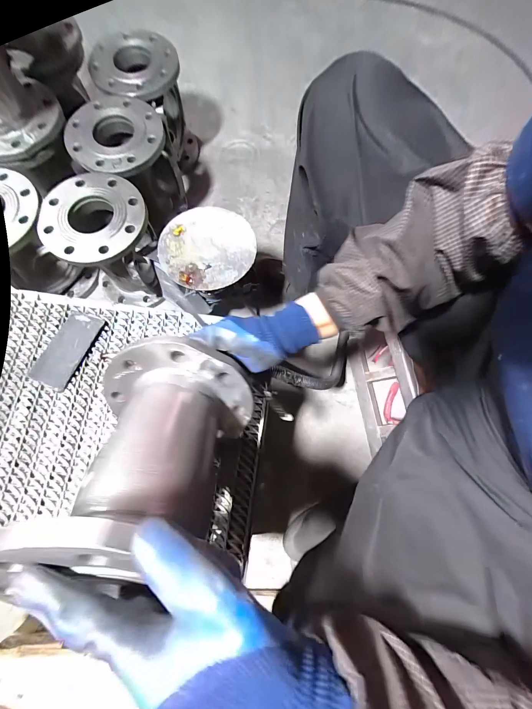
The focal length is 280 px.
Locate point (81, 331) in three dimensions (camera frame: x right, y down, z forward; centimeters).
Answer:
(-31.2, -3.9, 48.2)

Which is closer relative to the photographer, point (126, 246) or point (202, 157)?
point (126, 246)

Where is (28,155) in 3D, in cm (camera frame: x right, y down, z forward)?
(-45.1, -37.9, 54.1)

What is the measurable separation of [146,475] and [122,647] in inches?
4.14

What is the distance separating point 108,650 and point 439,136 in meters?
0.536

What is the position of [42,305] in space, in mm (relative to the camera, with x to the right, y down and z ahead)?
(-394, -86, 501)

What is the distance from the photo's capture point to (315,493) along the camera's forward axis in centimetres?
61.2

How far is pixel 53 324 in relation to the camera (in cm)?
49.6

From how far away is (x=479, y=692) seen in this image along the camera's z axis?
173mm

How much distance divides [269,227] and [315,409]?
513 millimetres

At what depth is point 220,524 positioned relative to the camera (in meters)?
0.426

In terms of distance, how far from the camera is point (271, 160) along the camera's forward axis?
0.821 metres

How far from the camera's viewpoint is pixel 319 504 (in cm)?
60.4

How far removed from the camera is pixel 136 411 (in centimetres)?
30.1

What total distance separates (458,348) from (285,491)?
45.1 centimetres

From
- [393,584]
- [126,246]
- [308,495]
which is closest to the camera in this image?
[393,584]

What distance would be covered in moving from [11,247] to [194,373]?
1.536 feet

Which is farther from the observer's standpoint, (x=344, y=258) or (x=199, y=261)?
(x=199, y=261)

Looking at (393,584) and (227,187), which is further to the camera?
(227,187)

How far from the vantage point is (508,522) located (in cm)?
26.1

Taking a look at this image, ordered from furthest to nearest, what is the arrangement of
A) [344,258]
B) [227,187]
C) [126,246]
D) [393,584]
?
[227,187]
[126,246]
[344,258]
[393,584]

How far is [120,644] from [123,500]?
0.086 m

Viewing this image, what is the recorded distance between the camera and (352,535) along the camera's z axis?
304 mm
